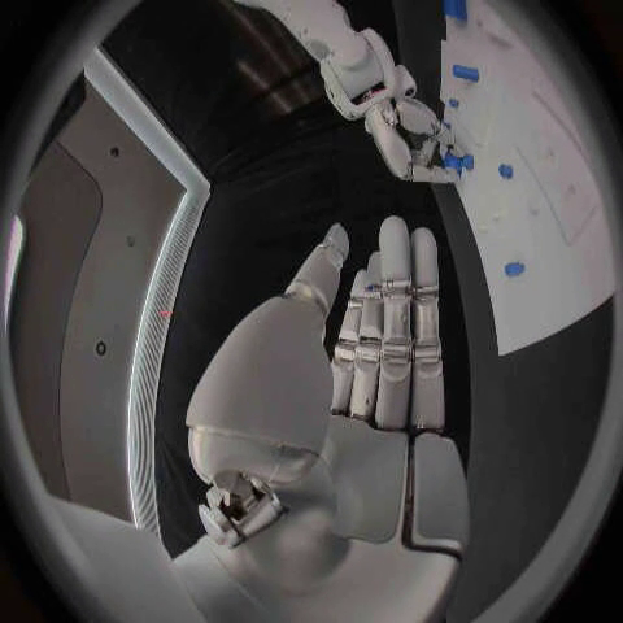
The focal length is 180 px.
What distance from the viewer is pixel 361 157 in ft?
2.526

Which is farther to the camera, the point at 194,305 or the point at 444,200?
the point at 194,305

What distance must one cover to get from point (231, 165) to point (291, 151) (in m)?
0.605

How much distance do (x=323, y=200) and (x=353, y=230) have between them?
22.0cm

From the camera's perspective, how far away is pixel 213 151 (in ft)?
3.635

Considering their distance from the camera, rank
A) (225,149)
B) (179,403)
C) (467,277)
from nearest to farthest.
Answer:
1. (467,277)
2. (179,403)
3. (225,149)

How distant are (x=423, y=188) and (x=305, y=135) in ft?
2.834

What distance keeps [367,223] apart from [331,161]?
1.418 ft

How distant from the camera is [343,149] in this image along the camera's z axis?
83.0 cm

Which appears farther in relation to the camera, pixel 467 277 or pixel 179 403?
pixel 179 403

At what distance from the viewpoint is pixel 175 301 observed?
3.469ft

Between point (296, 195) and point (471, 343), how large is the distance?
899 mm

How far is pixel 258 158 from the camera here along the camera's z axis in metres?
1.137

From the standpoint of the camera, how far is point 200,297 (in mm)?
939

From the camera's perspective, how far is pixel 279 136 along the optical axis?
1000 mm

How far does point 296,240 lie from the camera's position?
30.39 inches

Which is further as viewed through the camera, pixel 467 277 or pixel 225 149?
pixel 225 149

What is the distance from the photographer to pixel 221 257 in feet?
3.140

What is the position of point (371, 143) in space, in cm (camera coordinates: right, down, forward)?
(32.1, -74.7, 77.1)

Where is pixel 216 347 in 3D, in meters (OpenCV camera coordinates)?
(-0.480, 0.135, 0.789)

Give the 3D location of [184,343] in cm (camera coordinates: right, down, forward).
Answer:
(-77.9, 14.7, 89.8)

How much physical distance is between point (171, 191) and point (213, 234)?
620 millimetres

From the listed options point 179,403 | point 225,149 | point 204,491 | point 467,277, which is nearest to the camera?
point 467,277
